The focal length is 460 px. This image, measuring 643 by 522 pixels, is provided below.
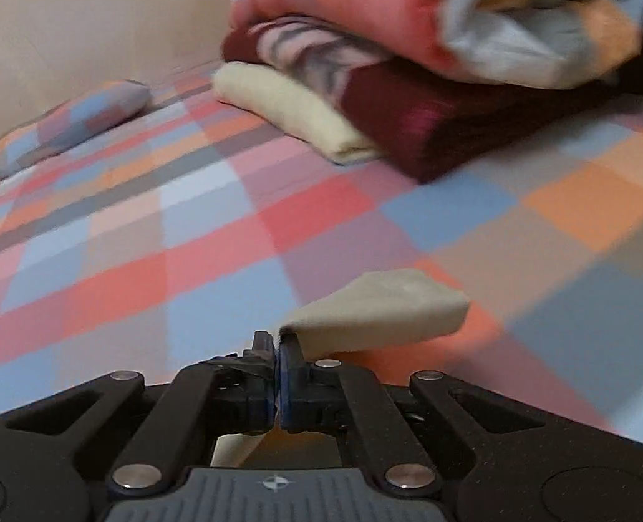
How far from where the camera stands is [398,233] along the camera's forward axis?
36.7 centimetres

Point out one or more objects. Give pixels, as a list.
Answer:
- beige cloth (373,313)

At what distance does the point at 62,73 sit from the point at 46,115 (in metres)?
0.280

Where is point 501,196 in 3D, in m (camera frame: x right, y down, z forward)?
(0.156, -0.053, 0.372)

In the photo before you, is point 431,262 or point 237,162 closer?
point 431,262

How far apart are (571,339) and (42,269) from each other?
52.6 centimetres

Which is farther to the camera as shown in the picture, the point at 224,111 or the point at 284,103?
the point at 224,111

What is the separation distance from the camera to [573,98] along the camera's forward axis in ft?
1.477

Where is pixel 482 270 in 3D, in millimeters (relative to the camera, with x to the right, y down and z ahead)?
(112, 8, 306)

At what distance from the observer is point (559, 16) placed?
37.5 centimetres

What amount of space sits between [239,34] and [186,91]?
0.358m

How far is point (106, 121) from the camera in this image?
3.299 ft

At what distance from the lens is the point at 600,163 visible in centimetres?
37.1

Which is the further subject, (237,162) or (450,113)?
(237,162)

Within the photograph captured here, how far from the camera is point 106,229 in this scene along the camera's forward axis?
520 millimetres

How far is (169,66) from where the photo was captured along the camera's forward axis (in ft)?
4.373

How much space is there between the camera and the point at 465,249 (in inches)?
12.99

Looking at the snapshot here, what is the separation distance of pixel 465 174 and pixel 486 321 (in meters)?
0.196
